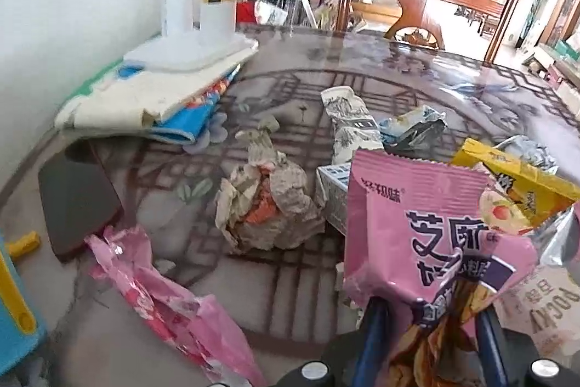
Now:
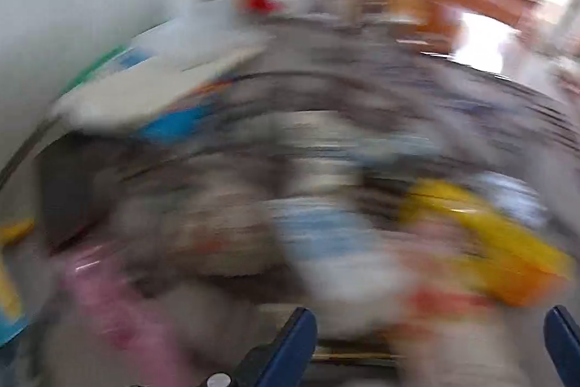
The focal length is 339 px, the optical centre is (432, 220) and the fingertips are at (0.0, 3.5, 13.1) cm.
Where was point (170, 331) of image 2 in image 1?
[220, 312]
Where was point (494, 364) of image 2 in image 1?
[574, 289]
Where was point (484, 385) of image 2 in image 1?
[570, 308]
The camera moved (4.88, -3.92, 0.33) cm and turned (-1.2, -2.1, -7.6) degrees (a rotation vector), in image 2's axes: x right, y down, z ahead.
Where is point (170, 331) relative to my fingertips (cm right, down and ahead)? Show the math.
In image 1: (220, 312)
Lens distortion: too large to triangulate
Depth by eye ≈ 17.8 cm
Right of the camera ≈ -18.8 cm
Down from the camera ≈ 8.0 cm
From the fingertips = (right, down, depth) - fingertips = (-18.8, 8.0, 17.8) - (0.0, 3.5, 13.1) = (-18.8, 4.5, 4.7) cm
Between the fingers? no
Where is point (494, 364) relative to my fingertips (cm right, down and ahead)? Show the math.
In image 1: (574, 289)
Lens distortion: significant, but it mostly cancels in the depth
Corrected for the turn = (574, 289) rotated by (1.2, 2.1, 7.6) degrees = (578, 302)
Parallax in x = 578 - 494 = 84 px
Pixels from centre = 578 - 432 = 146 px
Depth = (focal length * move right - pixels from centre * move ahead) / parallax = (339 * 4.88 - 146 * 0.33) / 84 = (1654.32 - 48.18) / 84 = 1606.14 / 84 = 19.1 cm
Right of the camera ≈ 3.8 cm
Down from the camera ≈ 8.7 cm
From the fingertips = (right, down, depth) - fingertips = (3.8, 8.7, 19.1) - (0.0, 3.5, 13.1) = (3.8, 5.2, 6.0) cm
Between the fingers? no
